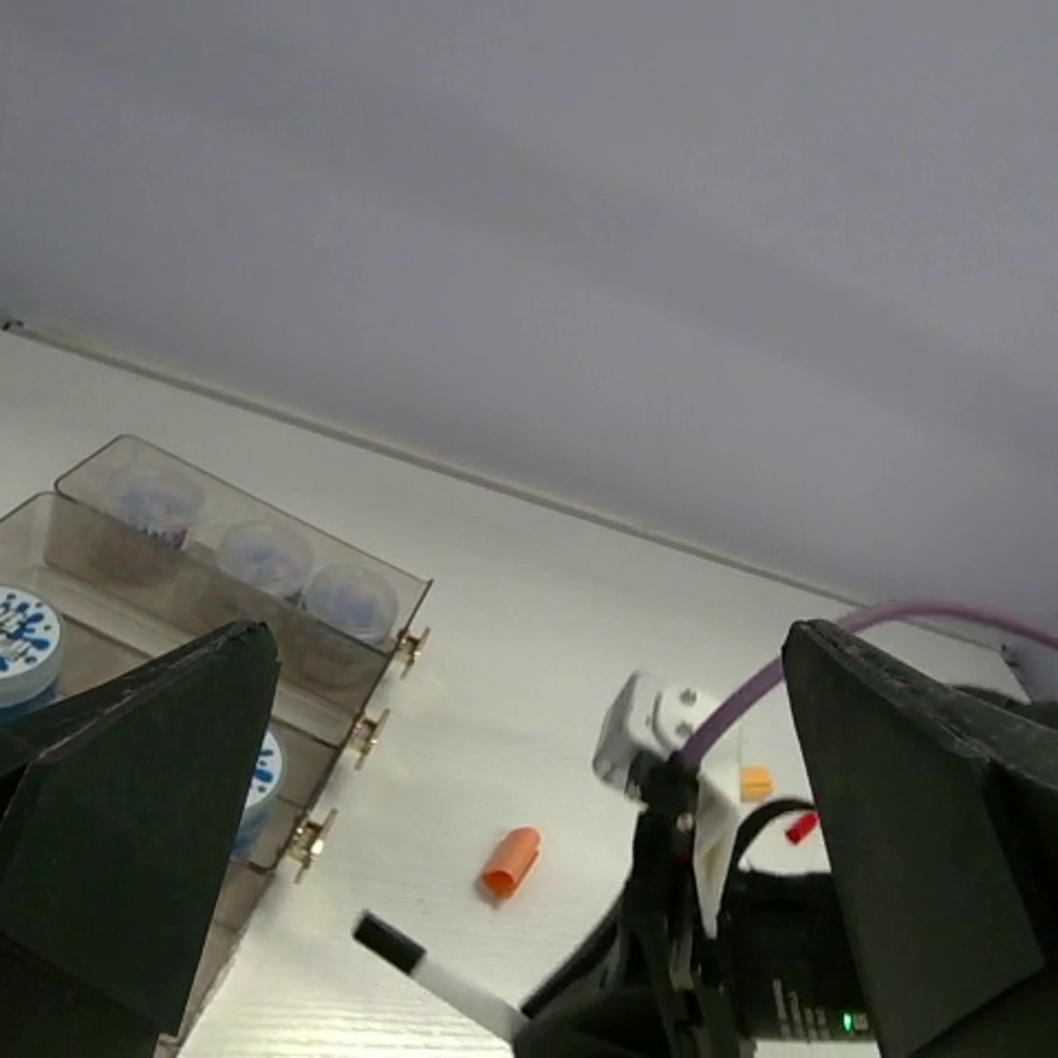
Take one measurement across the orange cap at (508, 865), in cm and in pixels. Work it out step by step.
Physical span ≈ 4.3 cm
Edge pixels: (492, 891), (533, 828)
Span in the image = √((533 − 492)² + (891 − 828)²) = 75 px
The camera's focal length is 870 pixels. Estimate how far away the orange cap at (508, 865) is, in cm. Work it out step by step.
Distance from the camera = focal length × physical span ÷ span in the image = 870 × 4.3 ÷ 75 = 49.9 cm
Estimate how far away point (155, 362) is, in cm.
75.4
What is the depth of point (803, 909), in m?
0.304
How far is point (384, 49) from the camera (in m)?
0.622
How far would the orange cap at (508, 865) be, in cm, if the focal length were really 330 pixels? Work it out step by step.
Distance from the camera = focal length × physical span ÷ span in the image = 330 × 4.3 ÷ 75 = 18.9 cm
